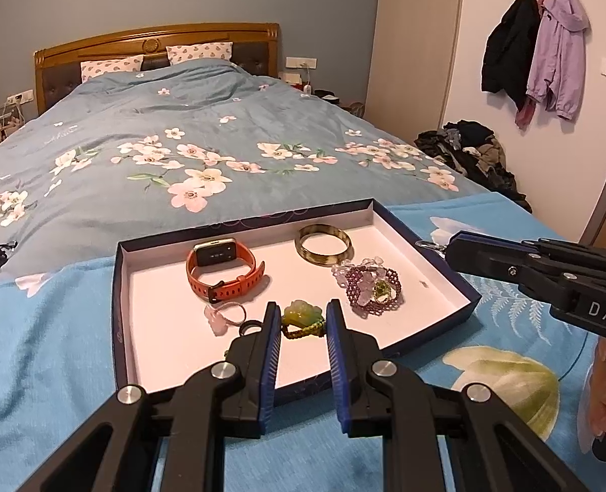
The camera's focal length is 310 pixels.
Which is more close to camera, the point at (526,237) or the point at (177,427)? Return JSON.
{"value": "point at (177,427)"}

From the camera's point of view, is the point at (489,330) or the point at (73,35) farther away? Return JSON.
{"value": "point at (73,35)"}

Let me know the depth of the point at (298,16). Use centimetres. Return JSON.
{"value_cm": 187.2}

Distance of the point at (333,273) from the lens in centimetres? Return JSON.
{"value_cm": 30.7}

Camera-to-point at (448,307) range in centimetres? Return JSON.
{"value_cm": 28.0}

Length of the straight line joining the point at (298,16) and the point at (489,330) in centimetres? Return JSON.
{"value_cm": 242.7}

